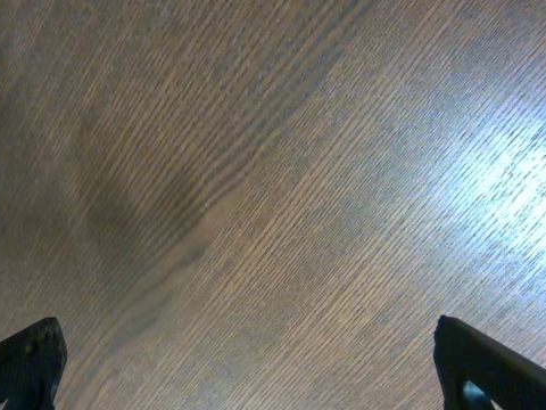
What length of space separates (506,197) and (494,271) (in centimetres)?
4.0

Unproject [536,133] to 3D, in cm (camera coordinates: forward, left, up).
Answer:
(18.9, -12.7, 3.5)

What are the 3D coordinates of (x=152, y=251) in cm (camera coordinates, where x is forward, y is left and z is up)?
(20.1, 6.7, -2.6)

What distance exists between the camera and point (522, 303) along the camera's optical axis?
20.7 cm

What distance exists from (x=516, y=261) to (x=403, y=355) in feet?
0.26

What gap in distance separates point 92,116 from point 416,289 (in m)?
0.20

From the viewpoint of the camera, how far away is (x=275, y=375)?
0.711 feet

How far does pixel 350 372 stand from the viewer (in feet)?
0.71

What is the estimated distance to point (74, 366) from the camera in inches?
8.53

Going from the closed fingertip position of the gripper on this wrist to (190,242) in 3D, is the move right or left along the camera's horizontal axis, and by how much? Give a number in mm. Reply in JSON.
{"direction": "left", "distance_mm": 37}

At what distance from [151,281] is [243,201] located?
0.07 metres

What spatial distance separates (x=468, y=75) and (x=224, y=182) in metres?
0.13

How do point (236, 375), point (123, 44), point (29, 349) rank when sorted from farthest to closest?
point (236, 375), point (123, 44), point (29, 349)

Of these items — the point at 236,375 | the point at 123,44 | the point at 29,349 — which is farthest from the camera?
the point at 236,375

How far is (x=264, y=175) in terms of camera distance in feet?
0.63

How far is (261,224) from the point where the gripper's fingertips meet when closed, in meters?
0.11

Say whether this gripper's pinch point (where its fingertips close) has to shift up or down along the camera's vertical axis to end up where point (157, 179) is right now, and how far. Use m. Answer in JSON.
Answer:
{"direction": "up", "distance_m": 0.048}

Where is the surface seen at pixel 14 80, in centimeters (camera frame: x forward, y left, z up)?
(18.1, 13.6, 6.6)

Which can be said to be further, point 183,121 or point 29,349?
point 183,121

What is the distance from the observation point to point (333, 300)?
0.21m

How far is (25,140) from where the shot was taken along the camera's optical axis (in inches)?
7.40

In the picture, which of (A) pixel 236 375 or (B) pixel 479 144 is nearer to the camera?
(B) pixel 479 144

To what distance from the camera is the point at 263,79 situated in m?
0.18

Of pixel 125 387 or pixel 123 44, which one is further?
pixel 125 387

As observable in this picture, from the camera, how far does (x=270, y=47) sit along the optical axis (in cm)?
17.9

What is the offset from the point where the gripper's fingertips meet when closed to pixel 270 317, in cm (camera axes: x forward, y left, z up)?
(11.5, -0.6, -2.9)

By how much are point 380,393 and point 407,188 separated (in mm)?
120
